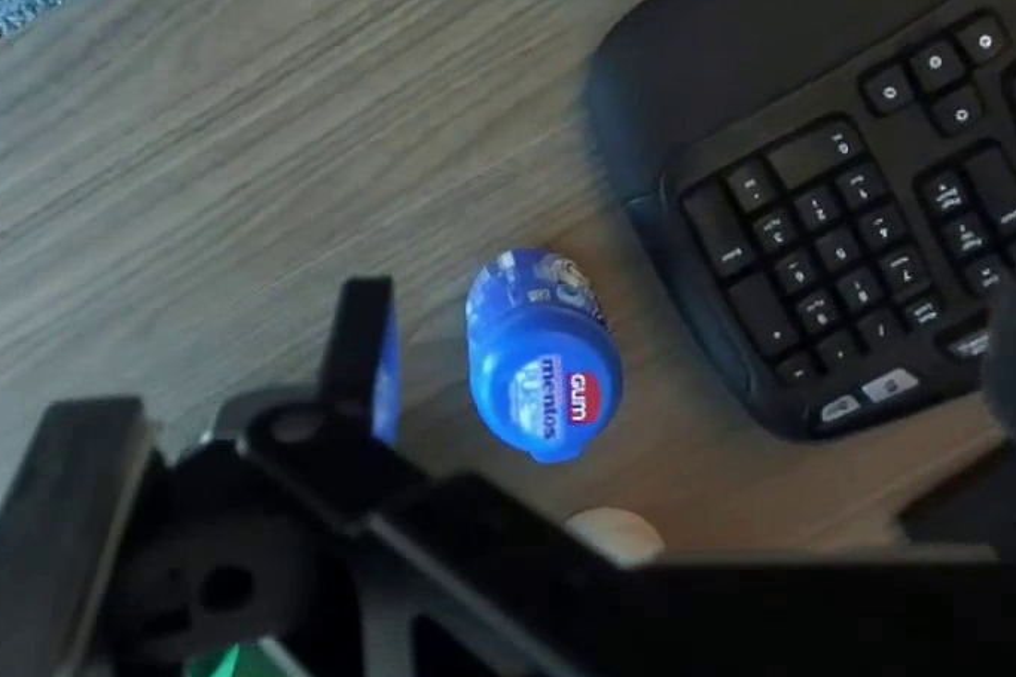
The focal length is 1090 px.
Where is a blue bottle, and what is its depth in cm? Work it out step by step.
Position in the image: (543, 354)
Edges: (470, 360), (615, 351)
Size in pixels = √((615 - 470)² + (360 - 351)²) = 145 px
Real size ≈ 5.3 cm
Depth = focal length × real size / size in pixels = 1090 × 5.3 / 145 = 39.8 cm
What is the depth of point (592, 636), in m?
0.077
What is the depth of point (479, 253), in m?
0.484
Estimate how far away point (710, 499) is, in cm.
51.6
